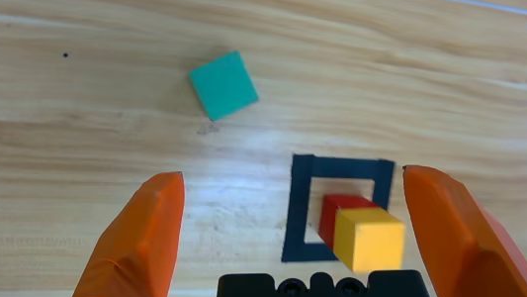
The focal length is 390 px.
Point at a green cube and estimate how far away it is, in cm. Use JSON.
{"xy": [222, 83], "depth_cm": 28.6}
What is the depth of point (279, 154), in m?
0.347
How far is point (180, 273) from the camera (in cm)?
34.6
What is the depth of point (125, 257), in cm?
9.6
